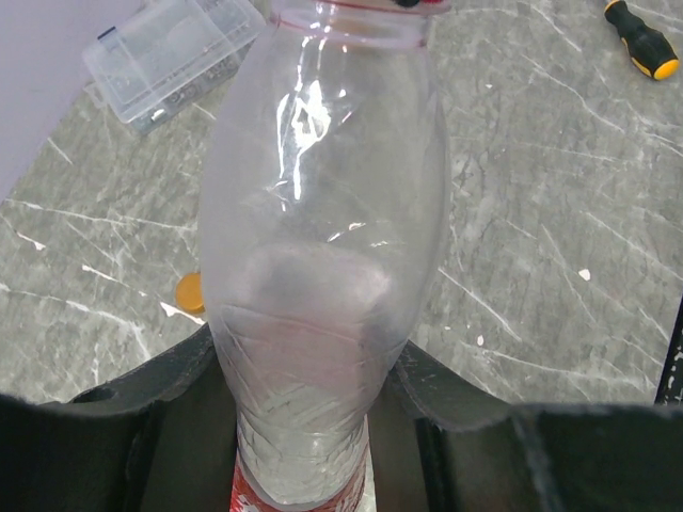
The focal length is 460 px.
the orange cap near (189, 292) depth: 17.6 inches
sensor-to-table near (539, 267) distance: 16.0 inches
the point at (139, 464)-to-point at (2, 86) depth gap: 17.9 inches
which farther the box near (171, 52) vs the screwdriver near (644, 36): The box
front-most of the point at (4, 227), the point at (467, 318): The point at (467, 318)
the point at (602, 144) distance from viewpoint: 17.3 inches
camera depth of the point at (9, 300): 19.5 inches
